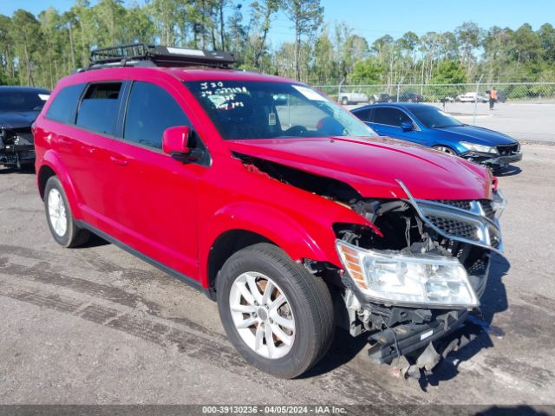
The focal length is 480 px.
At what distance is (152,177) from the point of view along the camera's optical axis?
3637mm

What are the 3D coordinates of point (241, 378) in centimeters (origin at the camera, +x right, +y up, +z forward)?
(-22, -106, 300)

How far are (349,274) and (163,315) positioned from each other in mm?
1925

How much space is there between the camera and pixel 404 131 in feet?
31.9

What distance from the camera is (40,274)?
471 centimetres

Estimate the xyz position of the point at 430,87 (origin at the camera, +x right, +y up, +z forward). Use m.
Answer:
(8.28, 6.54, 26.11)

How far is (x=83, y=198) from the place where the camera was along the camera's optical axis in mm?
4730

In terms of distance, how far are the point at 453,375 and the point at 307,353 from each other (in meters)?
1.03

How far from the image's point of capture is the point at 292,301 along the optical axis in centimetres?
270

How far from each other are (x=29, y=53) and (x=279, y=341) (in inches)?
2542

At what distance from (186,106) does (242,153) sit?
666mm

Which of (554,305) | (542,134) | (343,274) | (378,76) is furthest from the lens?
(378,76)

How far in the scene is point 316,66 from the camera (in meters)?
61.1

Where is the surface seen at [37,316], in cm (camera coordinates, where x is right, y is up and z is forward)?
(-190, -86, 383)

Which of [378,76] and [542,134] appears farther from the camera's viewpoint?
[378,76]

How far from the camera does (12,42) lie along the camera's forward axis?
203ft

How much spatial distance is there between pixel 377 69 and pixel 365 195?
72624 mm

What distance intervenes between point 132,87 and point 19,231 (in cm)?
326

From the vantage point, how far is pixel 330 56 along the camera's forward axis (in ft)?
219

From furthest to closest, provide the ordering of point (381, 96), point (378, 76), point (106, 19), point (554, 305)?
point (378, 76), point (106, 19), point (381, 96), point (554, 305)

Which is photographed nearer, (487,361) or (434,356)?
(434,356)

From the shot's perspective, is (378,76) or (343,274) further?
(378,76)

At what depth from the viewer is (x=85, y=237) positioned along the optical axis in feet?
17.4
